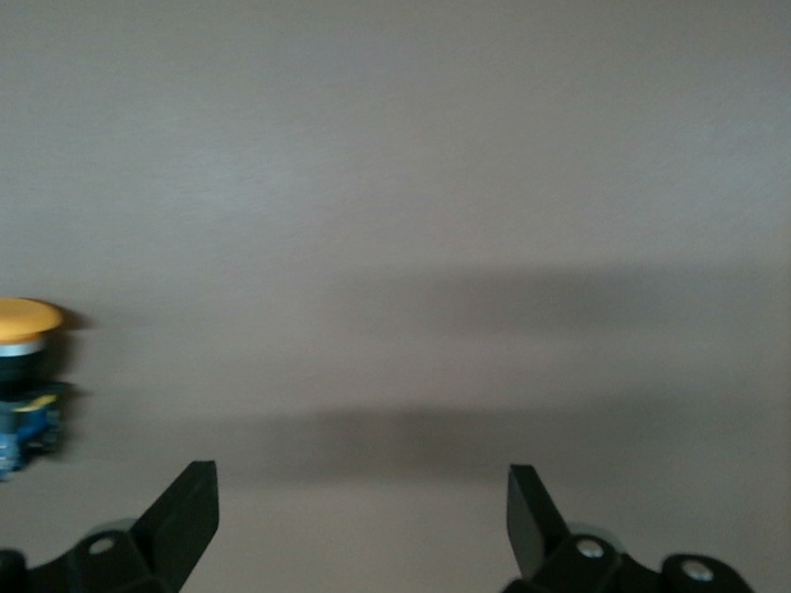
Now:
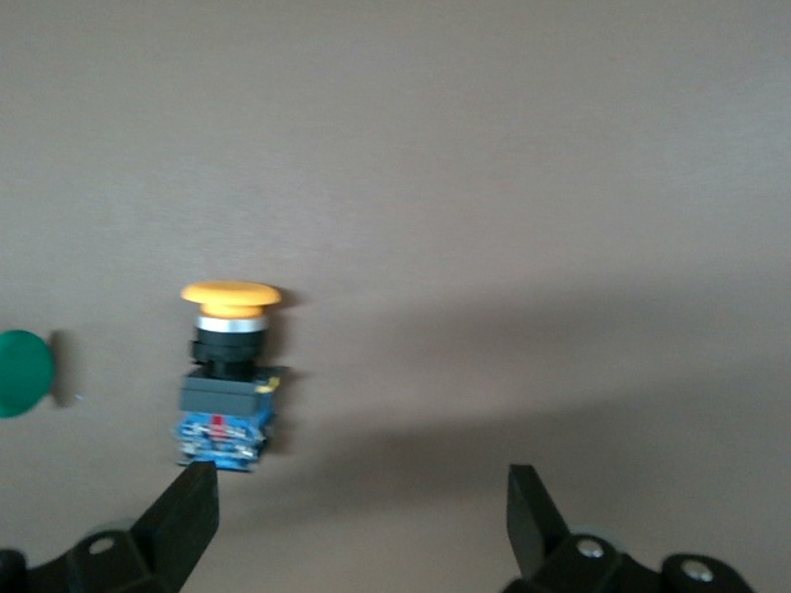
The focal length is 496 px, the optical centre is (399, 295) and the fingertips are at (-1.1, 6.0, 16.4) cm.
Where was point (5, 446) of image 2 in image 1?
out of view
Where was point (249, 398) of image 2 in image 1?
[5, 416]
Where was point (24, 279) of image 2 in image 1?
out of view
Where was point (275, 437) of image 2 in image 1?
[56, 444]
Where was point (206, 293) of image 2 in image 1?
out of view
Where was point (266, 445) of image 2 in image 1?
[39, 453]
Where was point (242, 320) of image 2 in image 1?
[8, 345]
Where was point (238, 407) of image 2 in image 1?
out of view
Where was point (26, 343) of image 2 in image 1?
out of view
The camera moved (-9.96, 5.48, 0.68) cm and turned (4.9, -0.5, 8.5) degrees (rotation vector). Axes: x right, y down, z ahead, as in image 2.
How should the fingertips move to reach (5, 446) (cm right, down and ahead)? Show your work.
In image 1: out of view, so can't triangulate
Depth by eye: about 24.2 cm
Right of the camera: about -19.4 cm
Down from the camera: about 7.4 cm
Offset = (right, down, depth) - fingertips = (-19.4, 7.4, 24.2) - (-1.1, 6.0, 16.4) = (-18.3, 1.4, 7.8) cm
Between the fingers? no
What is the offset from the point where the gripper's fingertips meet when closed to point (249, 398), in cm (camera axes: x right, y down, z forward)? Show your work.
In image 1: (5, 416)
Lens distortion: small
Without the rotation = (5, 416) rotated by (-4.9, 0.5, -8.5) degrees = (26, 520)
Parallax in x = 26 - 249 = -223 px
Pixels from centre = 26 - 399 = -373 px
Depth = (focal length * move right - pixels from centre * move ahead) / parallax = (496 * (-9.96) - (-373) * 0.68) / (-223) = (-4940.16 - (-253.64)) / (-223) = -4686.52 / (-223) = 21.0 cm
Right of the camera = (x - centre x) * depth / focal length = (249 - 399) * 21.0 / 496 = -6.4 cm
Down from the camera = (y - centre y) * depth / focal length = (398 - 295) * 21.0 / 496 = 4.4 cm
Offset = (right, down, depth) - fingertips = (-6.4, 4.4, 21.0) - (-1.1, 6.0, 16.4) = (-5.3, -1.6, 4.6) cm
Between the fingers? no
